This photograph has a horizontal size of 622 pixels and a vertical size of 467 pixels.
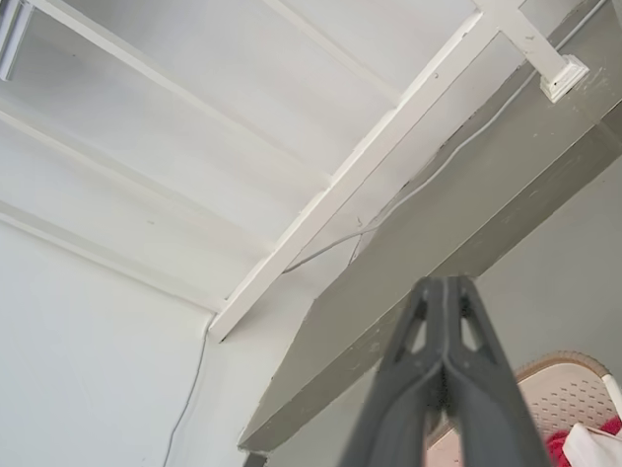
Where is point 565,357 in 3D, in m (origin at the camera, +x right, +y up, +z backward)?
(0.227, -0.113, -0.395)

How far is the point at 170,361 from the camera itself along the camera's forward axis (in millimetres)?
1094

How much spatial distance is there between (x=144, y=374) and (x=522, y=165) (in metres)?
0.855

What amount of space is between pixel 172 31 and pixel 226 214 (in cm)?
39.3

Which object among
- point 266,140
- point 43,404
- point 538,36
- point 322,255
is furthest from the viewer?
point 322,255

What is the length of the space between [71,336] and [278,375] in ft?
1.361

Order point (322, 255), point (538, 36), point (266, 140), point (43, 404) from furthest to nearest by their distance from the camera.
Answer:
1. point (322, 255)
2. point (43, 404)
3. point (266, 140)
4. point (538, 36)

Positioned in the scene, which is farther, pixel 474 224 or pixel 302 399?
pixel 302 399

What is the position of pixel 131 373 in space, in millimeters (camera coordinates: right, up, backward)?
(-353, -285, -1069)

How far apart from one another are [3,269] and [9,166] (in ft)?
0.605

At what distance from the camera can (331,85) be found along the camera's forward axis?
1.023 metres

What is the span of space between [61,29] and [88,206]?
324mm

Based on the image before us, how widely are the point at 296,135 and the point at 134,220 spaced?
366mm

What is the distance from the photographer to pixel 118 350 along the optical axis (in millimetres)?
1062

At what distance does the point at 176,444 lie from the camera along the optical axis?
3.606ft

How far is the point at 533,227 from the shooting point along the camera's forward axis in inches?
28.25

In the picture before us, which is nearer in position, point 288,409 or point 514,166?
point 514,166

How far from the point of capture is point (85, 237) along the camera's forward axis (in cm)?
103.1

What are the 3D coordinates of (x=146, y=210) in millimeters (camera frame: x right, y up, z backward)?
(-320, 44, -1072)

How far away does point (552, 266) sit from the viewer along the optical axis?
64.6 cm

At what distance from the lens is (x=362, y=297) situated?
981mm

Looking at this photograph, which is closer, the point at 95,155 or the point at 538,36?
the point at 538,36

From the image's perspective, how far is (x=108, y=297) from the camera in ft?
3.460
